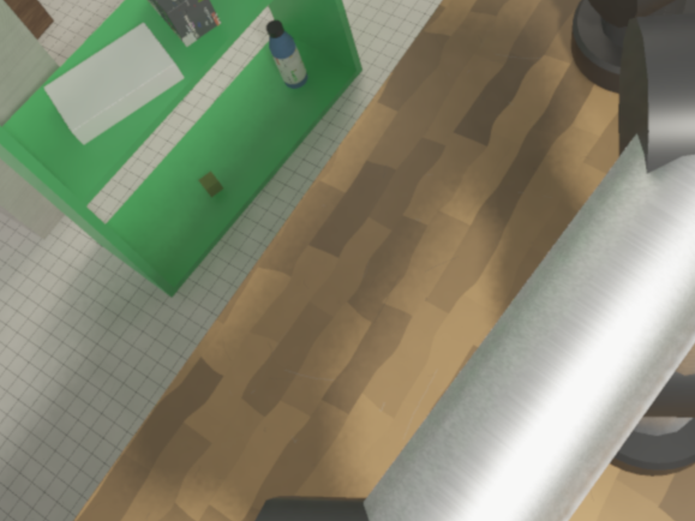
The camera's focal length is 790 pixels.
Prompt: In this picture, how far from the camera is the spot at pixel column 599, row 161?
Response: 66.2 cm

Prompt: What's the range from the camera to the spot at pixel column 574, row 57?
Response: 69.8 cm

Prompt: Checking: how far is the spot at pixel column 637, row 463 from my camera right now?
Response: 53.0 cm

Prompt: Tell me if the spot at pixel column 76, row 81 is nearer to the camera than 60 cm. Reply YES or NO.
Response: NO

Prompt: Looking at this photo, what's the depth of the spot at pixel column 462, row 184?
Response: 67.9 cm

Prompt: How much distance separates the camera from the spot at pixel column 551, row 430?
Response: 26.4 cm

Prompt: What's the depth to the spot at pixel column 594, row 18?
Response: 67.9 cm

